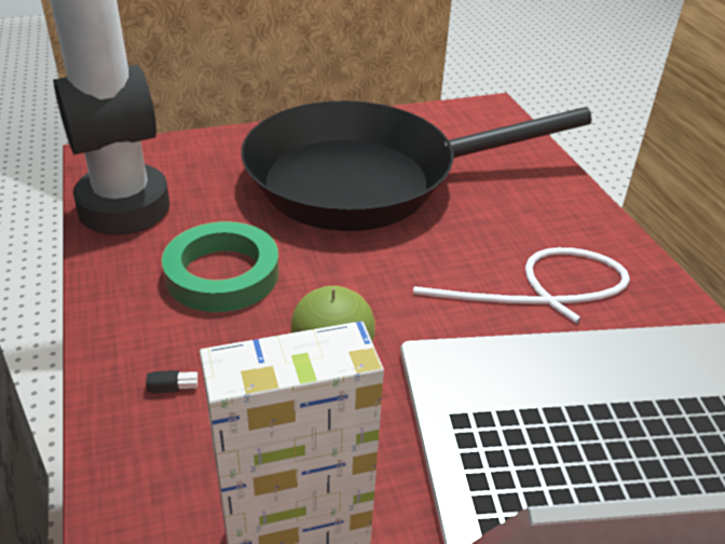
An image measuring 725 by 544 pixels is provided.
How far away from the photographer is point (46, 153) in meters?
2.162

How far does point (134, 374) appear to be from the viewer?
64.8cm

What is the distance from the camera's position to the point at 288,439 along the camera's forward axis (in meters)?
0.429

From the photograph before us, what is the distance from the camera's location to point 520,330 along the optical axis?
0.708 meters

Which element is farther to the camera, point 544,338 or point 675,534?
point 544,338

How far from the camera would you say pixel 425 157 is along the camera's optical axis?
913mm

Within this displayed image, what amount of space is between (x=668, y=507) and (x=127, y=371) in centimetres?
45.3

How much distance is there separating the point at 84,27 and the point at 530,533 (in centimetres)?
56.9

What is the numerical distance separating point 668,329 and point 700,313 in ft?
0.195

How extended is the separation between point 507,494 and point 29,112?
2226 mm

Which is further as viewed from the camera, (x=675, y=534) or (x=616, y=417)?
(x=616, y=417)

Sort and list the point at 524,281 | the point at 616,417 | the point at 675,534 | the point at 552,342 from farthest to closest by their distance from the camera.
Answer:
1. the point at 524,281
2. the point at 552,342
3. the point at 616,417
4. the point at 675,534

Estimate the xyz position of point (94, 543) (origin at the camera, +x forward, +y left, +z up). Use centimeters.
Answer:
(52.4, 18.6, -18.8)

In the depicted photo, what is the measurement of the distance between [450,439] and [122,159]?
0.432 m

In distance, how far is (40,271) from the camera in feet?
5.758

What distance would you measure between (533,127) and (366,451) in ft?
1.792

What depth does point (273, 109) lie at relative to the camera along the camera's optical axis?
1.273 m

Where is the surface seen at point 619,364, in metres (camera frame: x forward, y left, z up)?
(0.663, -0.220, -0.079)

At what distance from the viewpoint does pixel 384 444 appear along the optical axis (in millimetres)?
601

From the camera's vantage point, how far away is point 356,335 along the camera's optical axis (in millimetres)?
435

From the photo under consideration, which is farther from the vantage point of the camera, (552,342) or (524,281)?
(524,281)

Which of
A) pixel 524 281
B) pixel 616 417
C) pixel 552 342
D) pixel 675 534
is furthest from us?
pixel 524 281

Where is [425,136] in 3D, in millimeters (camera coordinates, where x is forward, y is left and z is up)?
(920, -75, 162)
